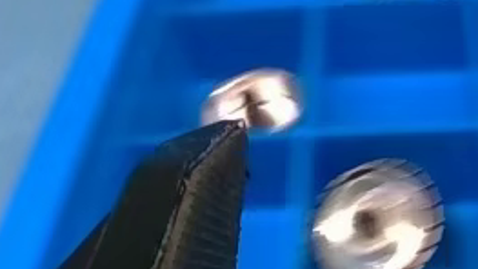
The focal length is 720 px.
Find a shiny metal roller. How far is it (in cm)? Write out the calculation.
Position in the image: (377, 229)
Edges: (311, 236), (444, 236)
Size in the image = 444 - 311 = 133 px
Actual size ~ 3.5 cm
Depth = focal length * actual size / size in the image = 720 * 3.5 / 133 = 18.9 cm
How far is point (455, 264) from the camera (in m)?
0.20
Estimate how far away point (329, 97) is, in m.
0.25
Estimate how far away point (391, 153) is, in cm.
20.7
